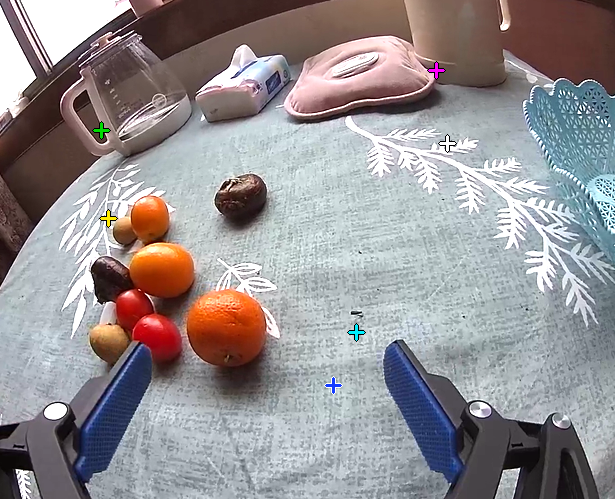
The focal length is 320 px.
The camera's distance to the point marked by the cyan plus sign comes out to 0.151m.
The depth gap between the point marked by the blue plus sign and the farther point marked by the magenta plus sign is 0.188m.
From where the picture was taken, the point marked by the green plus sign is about 0.627m away.
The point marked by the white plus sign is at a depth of 0.236m.
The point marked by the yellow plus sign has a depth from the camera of 0.309m.
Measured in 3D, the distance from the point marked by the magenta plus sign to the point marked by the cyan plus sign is 0.336m.
